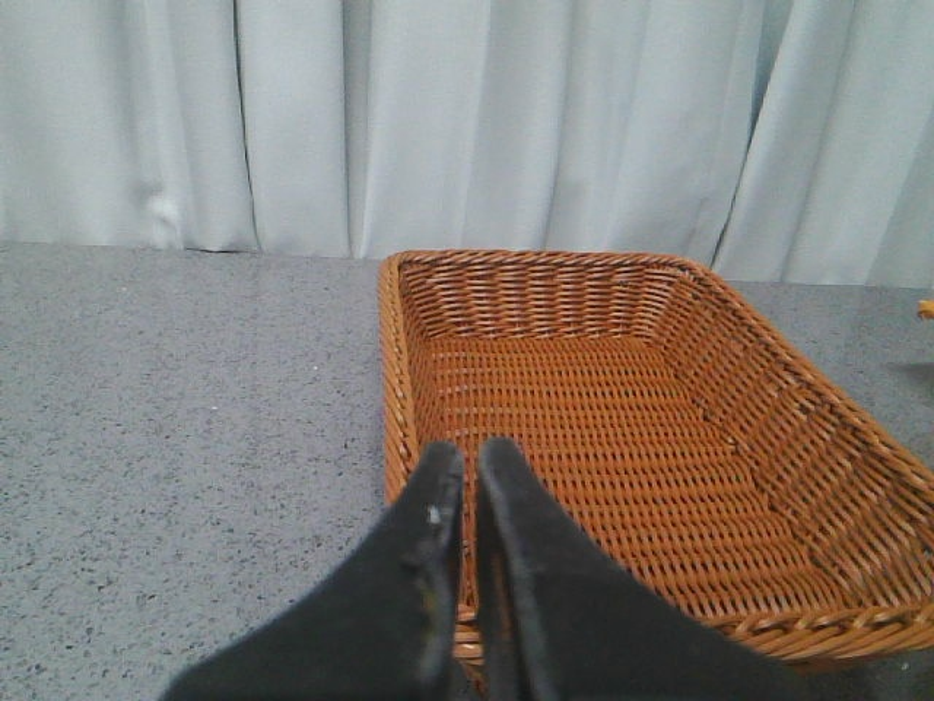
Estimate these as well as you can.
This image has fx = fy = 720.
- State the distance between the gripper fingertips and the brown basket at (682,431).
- About 34.6 cm
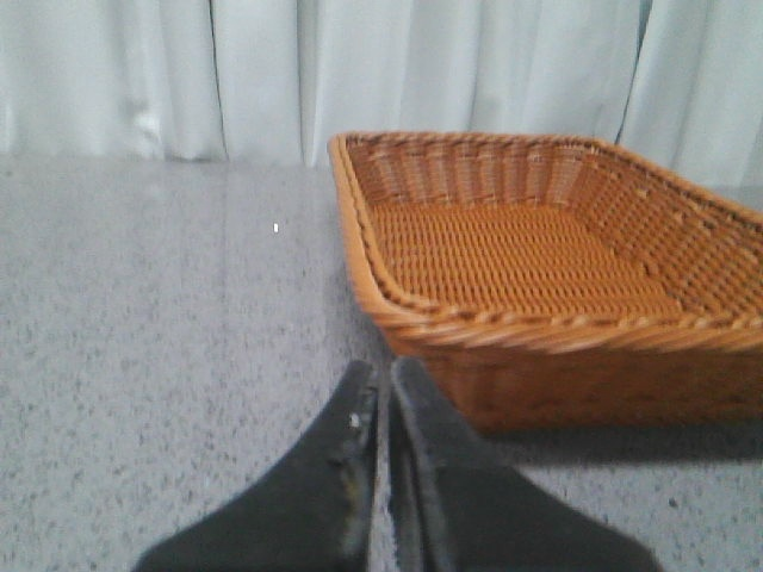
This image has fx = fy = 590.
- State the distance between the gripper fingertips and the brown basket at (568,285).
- About 27.9 cm
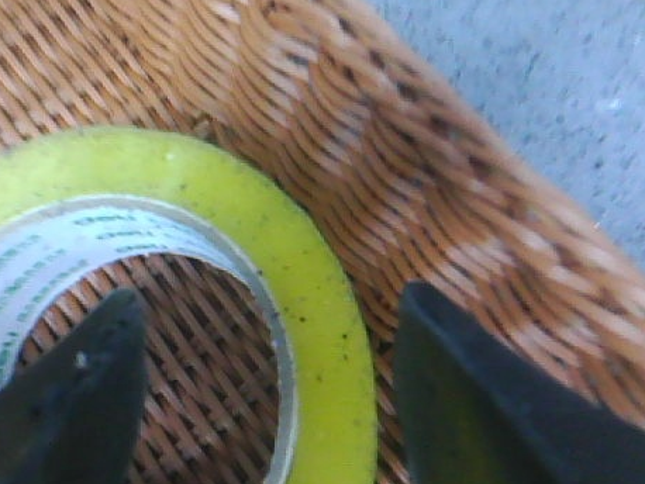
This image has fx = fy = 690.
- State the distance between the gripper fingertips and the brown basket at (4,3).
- About 16.1 cm
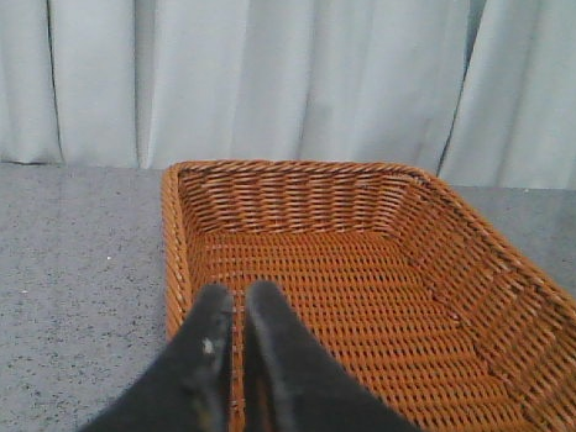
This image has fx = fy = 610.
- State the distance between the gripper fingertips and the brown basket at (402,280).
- About 38.4 cm
